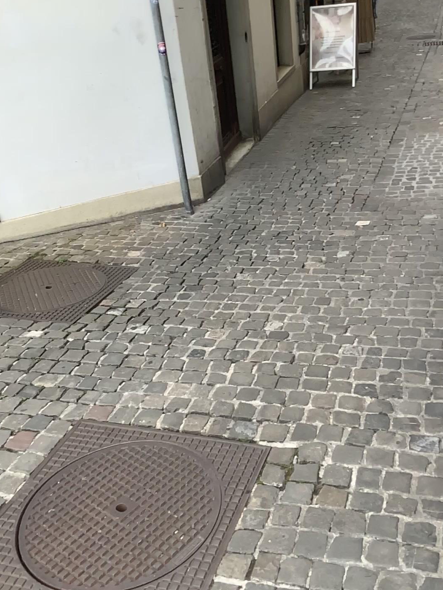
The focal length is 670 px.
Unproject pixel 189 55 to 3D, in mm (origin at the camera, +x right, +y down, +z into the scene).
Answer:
(-242, -1789, 4949)

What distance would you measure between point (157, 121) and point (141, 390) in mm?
2704

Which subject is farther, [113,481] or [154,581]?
[113,481]

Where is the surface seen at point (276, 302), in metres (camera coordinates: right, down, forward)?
(0.29, 0.04, 3.47)

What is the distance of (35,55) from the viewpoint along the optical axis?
14.5 feet

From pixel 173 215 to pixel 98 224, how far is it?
560 millimetres

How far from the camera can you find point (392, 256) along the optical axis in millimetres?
3903

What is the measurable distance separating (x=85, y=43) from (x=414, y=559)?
3908 millimetres

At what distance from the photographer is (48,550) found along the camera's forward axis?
81.6 inches

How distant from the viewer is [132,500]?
2230mm

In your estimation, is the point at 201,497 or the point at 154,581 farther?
the point at 201,497

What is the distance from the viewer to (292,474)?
2.23m

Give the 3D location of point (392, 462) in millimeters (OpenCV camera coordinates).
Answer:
(575, 563, 2227)

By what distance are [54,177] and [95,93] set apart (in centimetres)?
67

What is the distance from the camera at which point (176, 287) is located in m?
3.81

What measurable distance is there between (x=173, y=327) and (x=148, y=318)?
0.65ft

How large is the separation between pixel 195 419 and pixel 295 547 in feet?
2.52

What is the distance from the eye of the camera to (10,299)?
386 centimetres

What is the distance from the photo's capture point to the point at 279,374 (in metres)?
2.82

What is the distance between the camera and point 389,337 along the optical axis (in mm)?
3017
